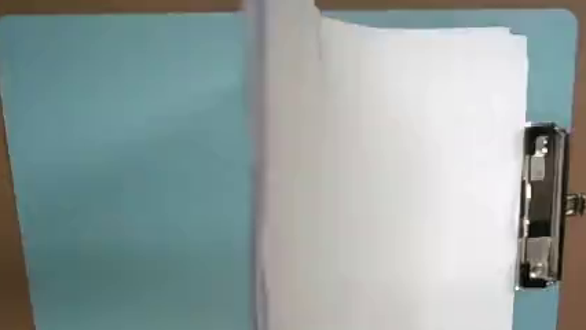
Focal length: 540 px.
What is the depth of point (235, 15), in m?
0.28
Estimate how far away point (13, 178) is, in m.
0.28
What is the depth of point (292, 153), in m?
0.28
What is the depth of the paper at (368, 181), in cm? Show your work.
Real size ≈ 14.8 cm
Opposite edges: (256, 190), (519, 171)
Size in pixels = √((519 - 256)² + (190 - 171)²) = 264 px
Depth = focal length · real size / size in pixels = 540 · 14.8 / 264 = 30.3 cm
